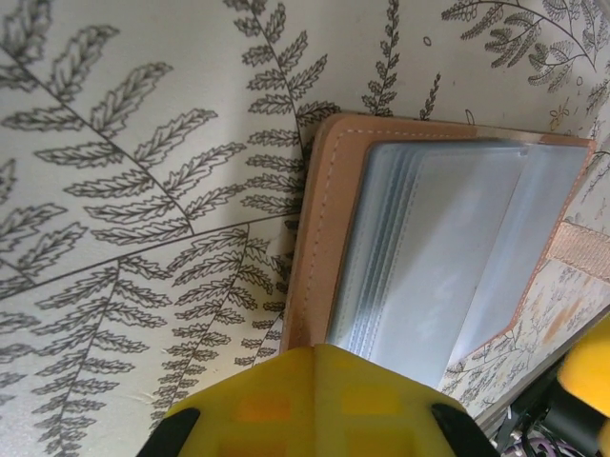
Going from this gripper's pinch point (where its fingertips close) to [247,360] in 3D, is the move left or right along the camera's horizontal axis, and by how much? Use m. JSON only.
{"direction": "left", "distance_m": 0.017}

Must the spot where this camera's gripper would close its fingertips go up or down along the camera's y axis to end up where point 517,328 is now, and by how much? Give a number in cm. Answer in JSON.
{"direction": "down", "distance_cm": 3.2}

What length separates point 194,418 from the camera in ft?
0.199

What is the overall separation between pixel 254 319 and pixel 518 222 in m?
0.108

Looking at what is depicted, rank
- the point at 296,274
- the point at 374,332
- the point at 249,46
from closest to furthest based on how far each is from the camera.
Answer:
the point at 249,46 → the point at 296,274 → the point at 374,332

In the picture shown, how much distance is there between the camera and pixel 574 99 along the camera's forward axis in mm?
149

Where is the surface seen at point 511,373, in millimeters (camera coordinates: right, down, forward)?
(163, 116, 295)

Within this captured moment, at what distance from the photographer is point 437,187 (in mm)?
95

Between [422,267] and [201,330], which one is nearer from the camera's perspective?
[201,330]

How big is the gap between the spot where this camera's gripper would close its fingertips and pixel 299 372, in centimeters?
1.9

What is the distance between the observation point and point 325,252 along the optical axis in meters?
0.084

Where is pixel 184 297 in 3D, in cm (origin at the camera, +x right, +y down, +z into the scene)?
(-2.4, 1.3, 7.2)

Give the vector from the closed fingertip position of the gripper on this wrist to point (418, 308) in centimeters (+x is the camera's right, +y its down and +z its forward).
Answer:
(3.2, -1.0, 2.1)

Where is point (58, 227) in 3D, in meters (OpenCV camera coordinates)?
(-0.037, 0.000, 0.054)

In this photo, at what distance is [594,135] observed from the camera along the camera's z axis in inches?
7.21

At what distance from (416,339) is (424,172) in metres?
0.061

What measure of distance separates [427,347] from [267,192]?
0.090 metres

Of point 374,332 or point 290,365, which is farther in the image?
point 374,332

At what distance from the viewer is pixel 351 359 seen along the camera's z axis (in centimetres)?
8.1

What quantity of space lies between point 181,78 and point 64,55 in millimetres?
15

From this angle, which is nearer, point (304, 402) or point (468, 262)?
point (304, 402)

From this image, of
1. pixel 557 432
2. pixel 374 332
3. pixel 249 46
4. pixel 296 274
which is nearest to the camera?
pixel 249 46

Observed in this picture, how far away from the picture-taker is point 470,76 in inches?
3.94

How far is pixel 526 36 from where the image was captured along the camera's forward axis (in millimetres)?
109

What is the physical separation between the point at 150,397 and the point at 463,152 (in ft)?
0.307

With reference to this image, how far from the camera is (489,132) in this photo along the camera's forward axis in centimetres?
11.2
